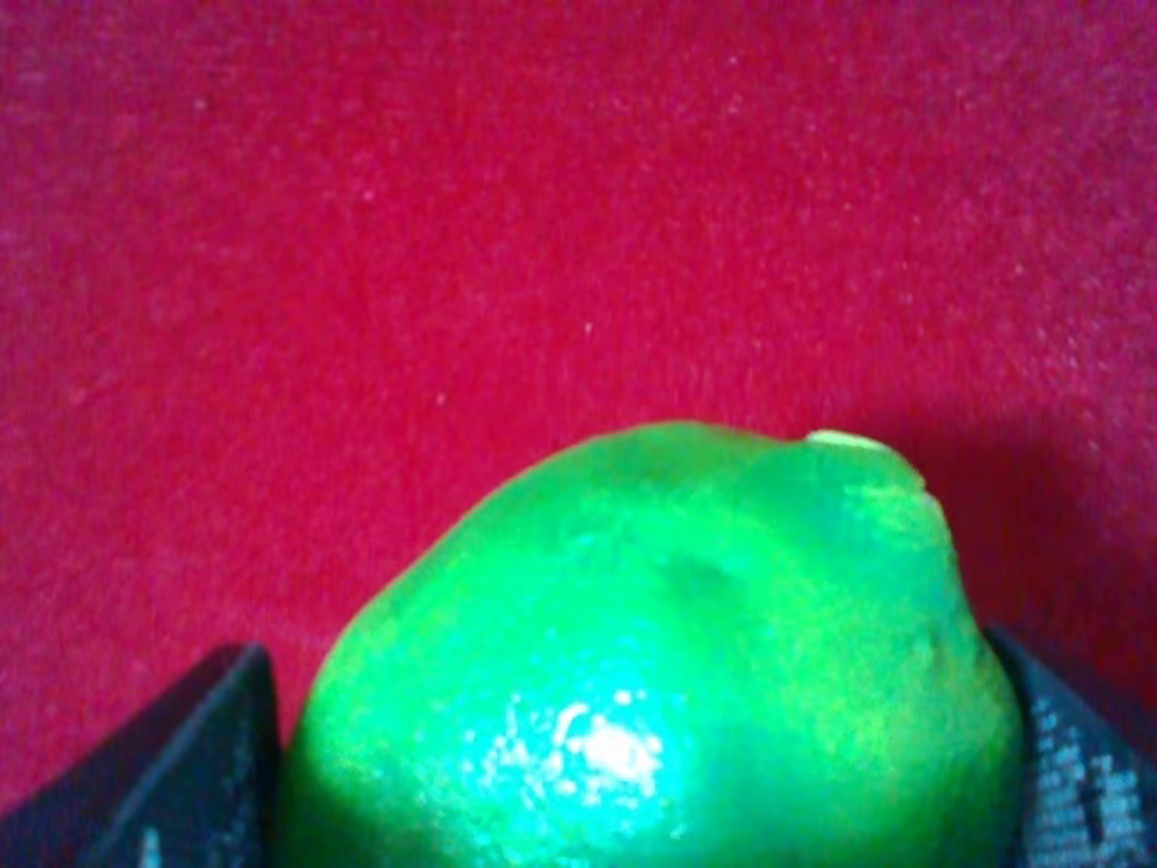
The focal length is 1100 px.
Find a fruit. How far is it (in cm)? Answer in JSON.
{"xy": [649, 669], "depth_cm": 8.2}
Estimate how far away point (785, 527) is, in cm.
9.0
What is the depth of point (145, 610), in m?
0.199
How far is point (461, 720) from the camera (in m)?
0.084
